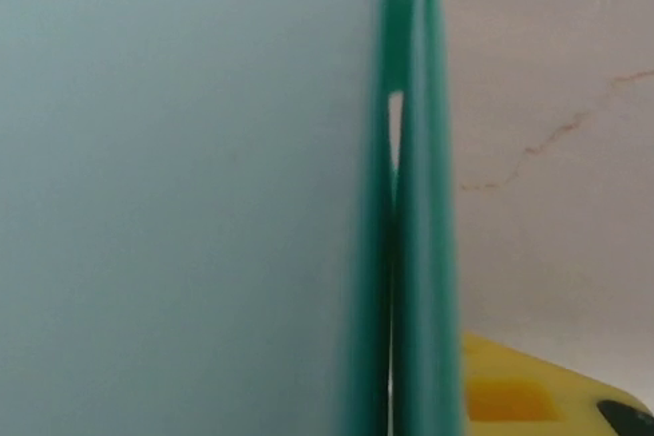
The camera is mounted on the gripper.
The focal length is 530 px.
Input: In the left-right direction, how far is the thin red crack at (x=618, y=82) from the fingers?
Output: 6.0 centimeters to the right
Input: What's the forward offset of the thin red crack at (x=618, y=82) from the fingertips along the tool axis?
Output: 5.7 centimeters
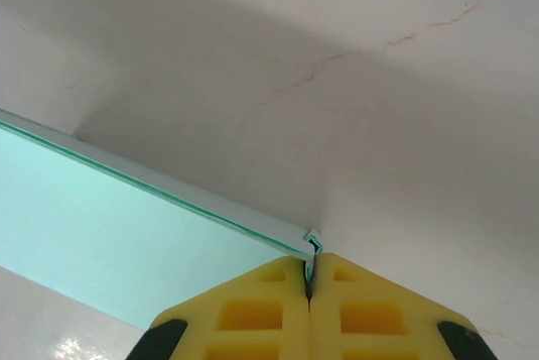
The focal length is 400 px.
Input: In the left-right direction, how far is the thin red crack at (x=319, y=67) from the fingers?
Output: 0.6 centimeters to the right
Input: What's the forward offset of the thin red crack at (x=319, y=67) from the fingertips along the tool axis?
Output: 15.9 centimeters
